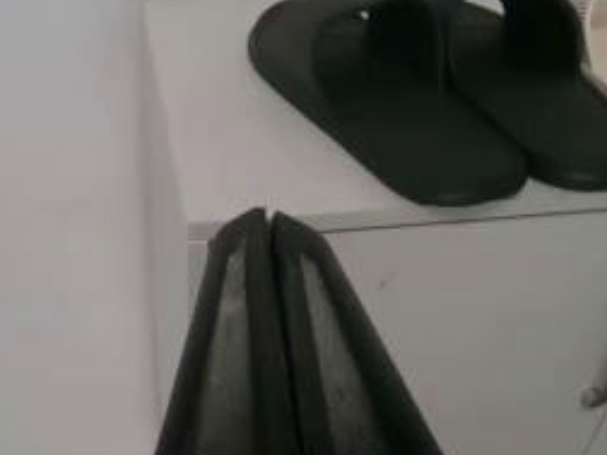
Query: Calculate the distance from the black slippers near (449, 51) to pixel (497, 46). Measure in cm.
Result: About 5.4 centimetres.
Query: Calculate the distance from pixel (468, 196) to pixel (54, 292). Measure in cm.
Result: About 48.6 centimetres.
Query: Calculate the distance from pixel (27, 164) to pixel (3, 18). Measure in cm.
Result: About 12.8 centimetres.
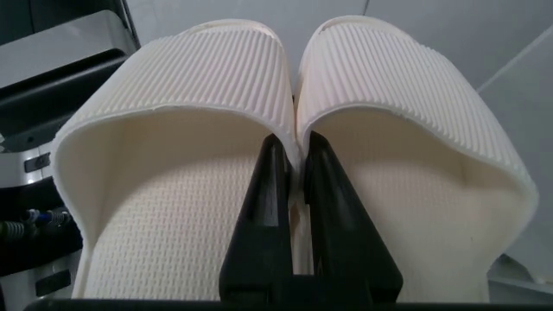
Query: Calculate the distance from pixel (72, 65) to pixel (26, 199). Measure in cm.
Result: About 14.8 centimetres.
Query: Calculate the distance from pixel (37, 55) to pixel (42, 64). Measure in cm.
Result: About 1.4 centimetres.
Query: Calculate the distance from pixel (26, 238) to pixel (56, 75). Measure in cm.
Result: About 17.2 centimetres.
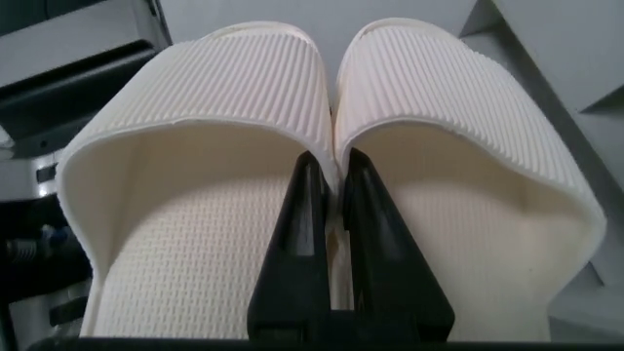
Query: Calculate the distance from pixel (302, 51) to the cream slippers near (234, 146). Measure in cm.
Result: About 5.6 centimetres.
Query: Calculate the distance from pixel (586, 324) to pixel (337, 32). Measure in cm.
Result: About 71.9 centimetres.
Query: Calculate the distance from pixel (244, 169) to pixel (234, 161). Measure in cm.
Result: About 0.6 centimetres.
